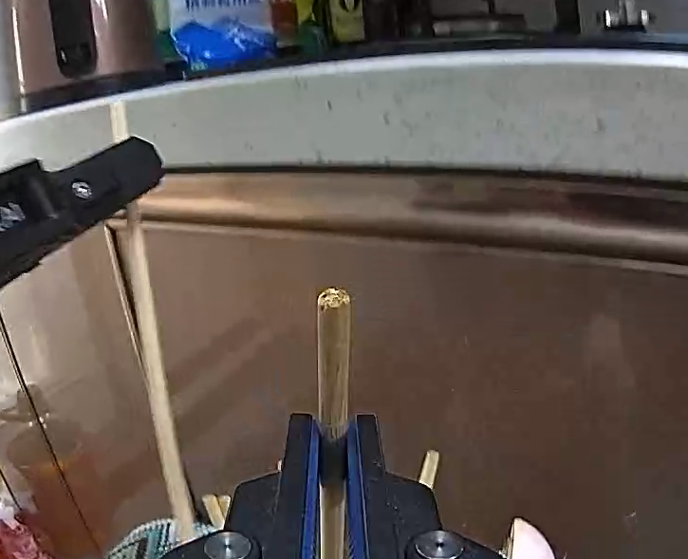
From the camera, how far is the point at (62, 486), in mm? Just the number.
651
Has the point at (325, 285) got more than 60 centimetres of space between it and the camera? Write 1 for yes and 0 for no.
0
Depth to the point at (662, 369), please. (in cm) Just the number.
22.0
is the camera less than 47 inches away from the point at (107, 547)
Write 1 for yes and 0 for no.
1
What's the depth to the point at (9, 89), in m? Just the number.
0.492
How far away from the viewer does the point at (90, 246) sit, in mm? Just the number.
396
